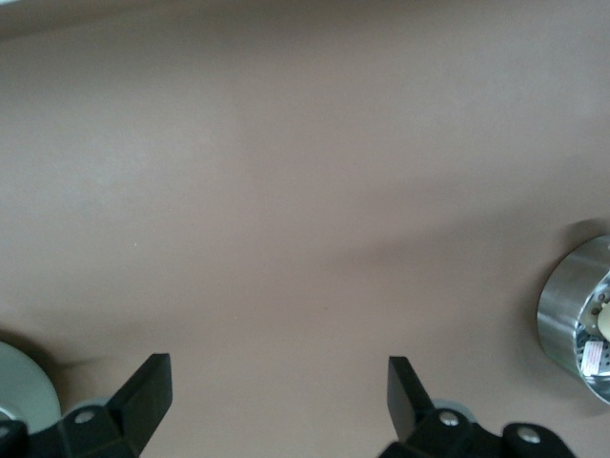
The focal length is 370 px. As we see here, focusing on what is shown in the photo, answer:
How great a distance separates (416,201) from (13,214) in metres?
0.555

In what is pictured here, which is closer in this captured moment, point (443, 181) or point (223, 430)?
point (443, 181)

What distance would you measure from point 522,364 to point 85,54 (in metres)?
0.768

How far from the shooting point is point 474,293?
0.549 meters

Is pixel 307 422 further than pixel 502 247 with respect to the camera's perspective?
Yes

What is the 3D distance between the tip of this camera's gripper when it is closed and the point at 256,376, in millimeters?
430

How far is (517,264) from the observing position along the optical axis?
0.545 m

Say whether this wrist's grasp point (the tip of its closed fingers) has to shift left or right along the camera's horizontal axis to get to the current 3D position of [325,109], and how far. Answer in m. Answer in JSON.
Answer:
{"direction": "right", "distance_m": 0.035}

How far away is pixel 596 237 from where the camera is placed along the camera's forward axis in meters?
0.543

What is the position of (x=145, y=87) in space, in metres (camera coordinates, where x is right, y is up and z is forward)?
(-0.212, 0.187, 0.478)

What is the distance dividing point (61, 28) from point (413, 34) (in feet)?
1.478

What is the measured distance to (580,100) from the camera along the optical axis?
506mm

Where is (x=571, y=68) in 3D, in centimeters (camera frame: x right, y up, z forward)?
(36.0, 22.1, 49.8)

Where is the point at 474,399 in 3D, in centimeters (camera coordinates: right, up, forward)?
(26.5, -26.8, 58.1)

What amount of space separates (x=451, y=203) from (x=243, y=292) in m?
0.323

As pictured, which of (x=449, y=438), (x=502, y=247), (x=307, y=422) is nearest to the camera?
(x=449, y=438)

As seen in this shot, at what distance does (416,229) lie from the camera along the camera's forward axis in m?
0.528

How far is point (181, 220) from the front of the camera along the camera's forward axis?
0.510m

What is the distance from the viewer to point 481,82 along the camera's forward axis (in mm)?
496

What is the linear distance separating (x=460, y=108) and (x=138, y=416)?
517 mm

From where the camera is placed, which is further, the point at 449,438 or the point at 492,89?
the point at 492,89

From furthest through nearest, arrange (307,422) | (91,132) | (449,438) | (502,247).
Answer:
(307,422)
(502,247)
(91,132)
(449,438)

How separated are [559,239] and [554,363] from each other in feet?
0.656

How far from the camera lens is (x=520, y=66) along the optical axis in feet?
1.623

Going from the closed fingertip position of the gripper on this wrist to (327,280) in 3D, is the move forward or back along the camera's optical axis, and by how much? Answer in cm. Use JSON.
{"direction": "forward", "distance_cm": 37.1}

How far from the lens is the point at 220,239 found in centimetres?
51.7

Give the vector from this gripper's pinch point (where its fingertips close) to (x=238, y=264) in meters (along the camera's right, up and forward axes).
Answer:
(-0.087, 0.011, 0.361)
